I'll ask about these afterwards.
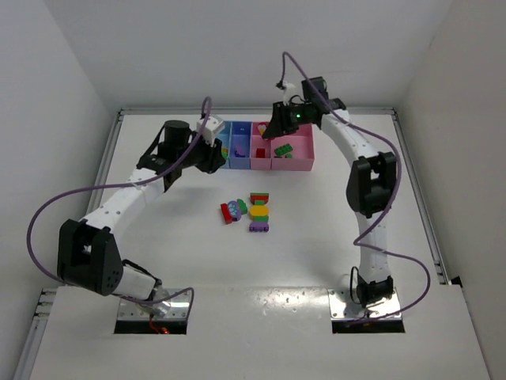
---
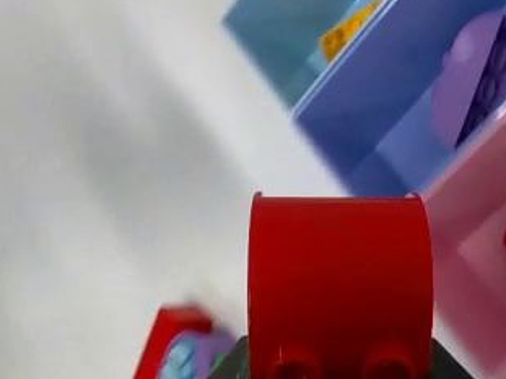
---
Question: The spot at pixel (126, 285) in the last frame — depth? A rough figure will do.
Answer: Approx. 48 cm

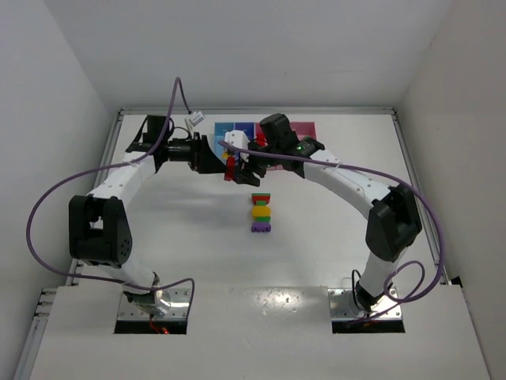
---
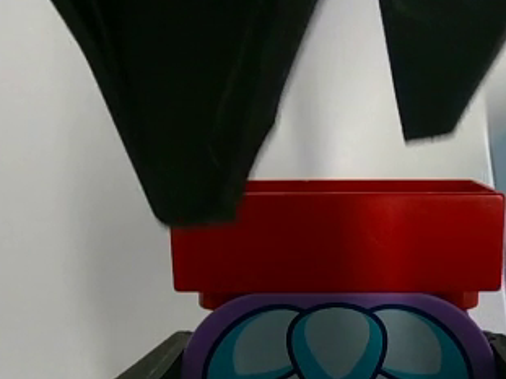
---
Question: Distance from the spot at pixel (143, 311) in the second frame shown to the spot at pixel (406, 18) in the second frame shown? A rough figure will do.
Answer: Approx. 28 cm

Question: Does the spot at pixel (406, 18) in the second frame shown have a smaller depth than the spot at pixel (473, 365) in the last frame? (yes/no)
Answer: No

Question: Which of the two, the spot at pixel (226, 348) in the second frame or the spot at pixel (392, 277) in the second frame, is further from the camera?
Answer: The spot at pixel (226, 348) in the second frame

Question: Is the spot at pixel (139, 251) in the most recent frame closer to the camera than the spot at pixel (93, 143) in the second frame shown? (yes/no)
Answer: Yes

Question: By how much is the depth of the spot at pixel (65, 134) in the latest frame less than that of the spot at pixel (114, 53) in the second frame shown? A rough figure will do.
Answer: 18 cm

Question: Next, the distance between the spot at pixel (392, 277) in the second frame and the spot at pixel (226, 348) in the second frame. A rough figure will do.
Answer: Approx. 30 cm

